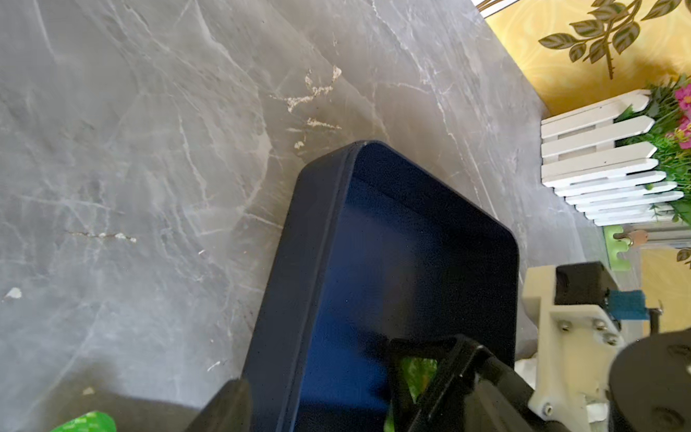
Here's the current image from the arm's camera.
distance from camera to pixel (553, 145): 46.2 centimeters
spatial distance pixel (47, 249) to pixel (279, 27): 18.2 centimeters
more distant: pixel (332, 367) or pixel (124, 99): pixel (332, 367)
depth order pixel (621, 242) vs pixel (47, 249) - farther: pixel (621, 242)
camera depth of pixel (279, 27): 24.1 centimeters
